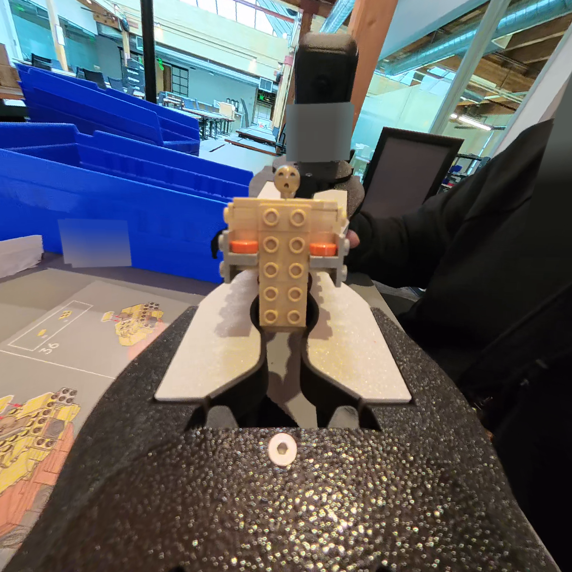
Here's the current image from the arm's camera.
Looking at the point at (2, 302) and the tan lego model at (283, 256), the one further back is the point at (2, 302).
A string stretched from the tan lego model at (283, 256) to the point at (420, 355) would measure 52mm.
From the camera's viewpoint, the closer of the point at (116, 304) and the point at (271, 214) is the point at (271, 214).
Looking at the point at (62, 329) and the point at (503, 88), the one further back is the point at (503, 88).
The z-distance from the camera to the point at (350, 492) is 43mm.
As the crow flies, the point at (2, 302) to the point at (62, 329) is 63mm.
The estimated depth of the point at (420, 355) from the camera is 74mm.
